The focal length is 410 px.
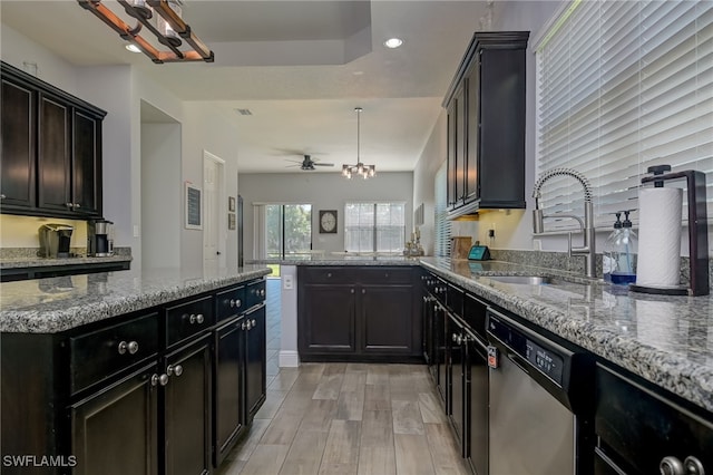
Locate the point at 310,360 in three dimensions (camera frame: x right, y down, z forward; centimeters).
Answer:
(-43, 114, 379)

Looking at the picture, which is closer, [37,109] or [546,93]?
[546,93]

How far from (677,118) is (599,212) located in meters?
0.61

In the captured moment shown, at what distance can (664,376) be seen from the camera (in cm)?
52

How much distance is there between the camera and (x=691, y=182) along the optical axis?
3.55ft

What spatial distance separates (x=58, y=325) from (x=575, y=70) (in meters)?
2.41

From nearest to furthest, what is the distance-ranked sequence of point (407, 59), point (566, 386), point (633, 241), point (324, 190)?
point (566, 386)
point (633, 241)
point (407, 59)
point (324, 190)

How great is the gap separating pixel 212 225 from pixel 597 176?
5315mm

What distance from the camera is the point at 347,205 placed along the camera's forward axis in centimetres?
1097

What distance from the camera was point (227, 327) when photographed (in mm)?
1871

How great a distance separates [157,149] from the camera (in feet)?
16.3

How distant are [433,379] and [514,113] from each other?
196 centimetres

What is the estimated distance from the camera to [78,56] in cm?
398

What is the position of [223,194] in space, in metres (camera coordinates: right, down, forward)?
(-2.08, -0.67, 6.38)

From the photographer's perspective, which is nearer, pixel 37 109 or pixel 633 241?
pixel 633 241

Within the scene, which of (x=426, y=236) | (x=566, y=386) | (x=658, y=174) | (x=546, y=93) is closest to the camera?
(x=566, y=386)

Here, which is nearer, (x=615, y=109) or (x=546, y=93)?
(x=615, y=109)

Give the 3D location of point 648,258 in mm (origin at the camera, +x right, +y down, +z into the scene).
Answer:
(855, 60, 1195)

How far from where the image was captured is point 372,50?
3650mm

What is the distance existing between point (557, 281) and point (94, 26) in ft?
13.2

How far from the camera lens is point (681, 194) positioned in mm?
1130

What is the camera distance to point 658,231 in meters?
1.16

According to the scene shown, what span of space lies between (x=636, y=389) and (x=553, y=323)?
260 mm
